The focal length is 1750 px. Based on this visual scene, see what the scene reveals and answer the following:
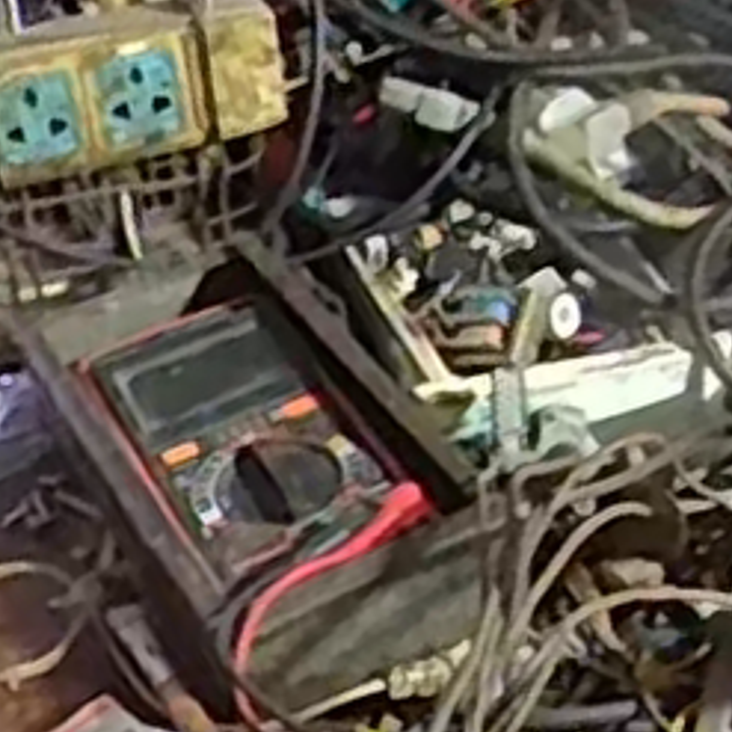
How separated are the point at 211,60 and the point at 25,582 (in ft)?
0.739

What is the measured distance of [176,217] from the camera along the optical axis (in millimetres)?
830

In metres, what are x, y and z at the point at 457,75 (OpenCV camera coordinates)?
(0.041, -0.128, 0.779)

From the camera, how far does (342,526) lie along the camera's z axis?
57.7 cm

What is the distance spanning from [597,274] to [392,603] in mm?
219

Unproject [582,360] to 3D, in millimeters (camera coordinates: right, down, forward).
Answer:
(85, -2, 688)

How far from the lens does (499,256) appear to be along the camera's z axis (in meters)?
0.782

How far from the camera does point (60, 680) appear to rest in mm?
584

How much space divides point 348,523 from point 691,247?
0.234 metres

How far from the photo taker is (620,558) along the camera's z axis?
617 mm

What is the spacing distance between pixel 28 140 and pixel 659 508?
28.8 centimetres

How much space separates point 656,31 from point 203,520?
0.380 m

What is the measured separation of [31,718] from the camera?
572 mm

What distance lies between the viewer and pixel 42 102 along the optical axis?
0.688 meters

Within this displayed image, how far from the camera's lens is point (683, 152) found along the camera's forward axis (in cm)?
78.0

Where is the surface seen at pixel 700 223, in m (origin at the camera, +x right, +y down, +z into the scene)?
(0.139, -0.059, 0.728)

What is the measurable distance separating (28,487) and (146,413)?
0.058 metres

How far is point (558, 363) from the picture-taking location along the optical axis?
0.690 meters
